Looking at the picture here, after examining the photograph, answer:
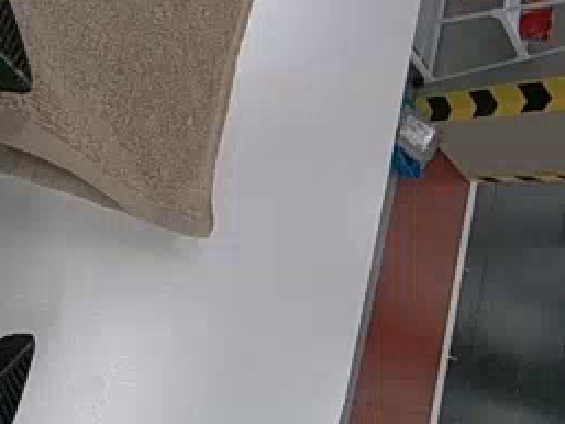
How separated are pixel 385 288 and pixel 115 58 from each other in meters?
2.08

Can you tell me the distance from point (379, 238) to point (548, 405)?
3511 mm

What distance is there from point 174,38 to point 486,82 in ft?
7.04

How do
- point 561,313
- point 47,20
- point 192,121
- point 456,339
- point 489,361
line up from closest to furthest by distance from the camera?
point 47,20, point 192,121, point 456,339, point 489,361, point 561,313

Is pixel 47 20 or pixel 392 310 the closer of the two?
pixel 47 20

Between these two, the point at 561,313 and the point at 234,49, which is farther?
the point at 561,313

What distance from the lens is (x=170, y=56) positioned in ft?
0.86

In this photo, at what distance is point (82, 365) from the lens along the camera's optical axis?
230 millimetres

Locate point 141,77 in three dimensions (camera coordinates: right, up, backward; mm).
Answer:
(-76, 72, -248)

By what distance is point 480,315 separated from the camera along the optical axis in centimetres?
314.2

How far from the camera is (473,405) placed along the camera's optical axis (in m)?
3.11

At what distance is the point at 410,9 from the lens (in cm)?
49.4

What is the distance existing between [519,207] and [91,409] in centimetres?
395.6

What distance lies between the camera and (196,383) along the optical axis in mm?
289

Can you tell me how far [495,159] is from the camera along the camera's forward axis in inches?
100.56

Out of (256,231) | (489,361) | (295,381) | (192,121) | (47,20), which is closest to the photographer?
(47,20)

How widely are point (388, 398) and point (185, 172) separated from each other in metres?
2.23

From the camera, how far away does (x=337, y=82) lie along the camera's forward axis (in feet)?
1.31

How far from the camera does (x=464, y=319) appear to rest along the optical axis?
2.95m

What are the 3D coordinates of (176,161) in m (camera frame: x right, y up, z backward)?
(-0.060, 0.028, -0.263)

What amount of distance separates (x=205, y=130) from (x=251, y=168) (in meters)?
0.06

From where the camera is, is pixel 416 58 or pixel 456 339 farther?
pixel 456 339

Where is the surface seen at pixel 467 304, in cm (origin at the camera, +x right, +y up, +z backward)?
(106.9, -54.4, -296.3)
